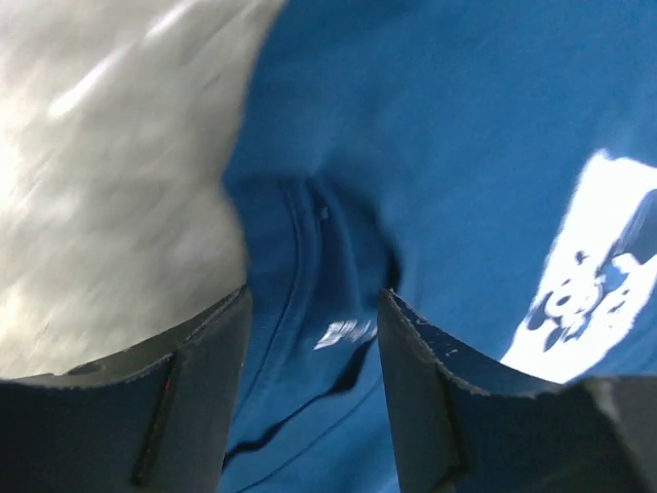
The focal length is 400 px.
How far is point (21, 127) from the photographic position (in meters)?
0.099

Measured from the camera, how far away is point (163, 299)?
0.455 feet

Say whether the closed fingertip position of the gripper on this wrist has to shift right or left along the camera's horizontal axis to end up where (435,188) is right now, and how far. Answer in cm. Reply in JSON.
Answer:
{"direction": "right", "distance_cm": 5.2}

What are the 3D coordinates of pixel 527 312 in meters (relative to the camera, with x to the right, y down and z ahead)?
(0.126, 0.040, 0.252)

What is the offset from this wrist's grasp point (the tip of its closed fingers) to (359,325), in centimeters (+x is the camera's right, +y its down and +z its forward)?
(2.0, 1.5, 2.6)

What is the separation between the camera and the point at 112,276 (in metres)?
0.127

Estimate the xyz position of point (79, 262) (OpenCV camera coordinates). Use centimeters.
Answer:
(-7.5, 0.4, 12.0)

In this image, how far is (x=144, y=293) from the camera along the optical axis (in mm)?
134

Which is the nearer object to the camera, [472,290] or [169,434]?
[169,434]

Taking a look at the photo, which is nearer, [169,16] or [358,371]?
[169,16]

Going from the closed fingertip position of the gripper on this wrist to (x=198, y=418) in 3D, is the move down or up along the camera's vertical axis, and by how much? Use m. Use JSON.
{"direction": "down", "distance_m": 0.022}

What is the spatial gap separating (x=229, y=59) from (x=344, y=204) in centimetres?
6.3

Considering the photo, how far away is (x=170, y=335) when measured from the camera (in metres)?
0.096

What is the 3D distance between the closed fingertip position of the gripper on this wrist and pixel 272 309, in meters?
0.018

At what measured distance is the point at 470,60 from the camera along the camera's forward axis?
0.487 feet

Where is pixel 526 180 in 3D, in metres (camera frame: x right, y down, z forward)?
(0.097, -0.033, 0.194)

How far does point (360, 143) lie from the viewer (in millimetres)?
143

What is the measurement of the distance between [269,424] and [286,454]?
2.7cm

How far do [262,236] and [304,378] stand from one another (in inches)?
2.89

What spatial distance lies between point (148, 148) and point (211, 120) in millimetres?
20

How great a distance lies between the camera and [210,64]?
112 mm

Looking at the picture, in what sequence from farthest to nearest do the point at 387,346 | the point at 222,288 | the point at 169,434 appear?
the point at 222,288 → the point at 387,346 → the point at 169,434

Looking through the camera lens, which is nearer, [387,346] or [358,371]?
[387,346]

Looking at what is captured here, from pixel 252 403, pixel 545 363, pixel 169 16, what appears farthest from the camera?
pixel 545 363

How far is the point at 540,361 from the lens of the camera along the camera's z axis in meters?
0.295

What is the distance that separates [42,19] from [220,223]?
69 mm

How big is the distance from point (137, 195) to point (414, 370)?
9.2 centimetres
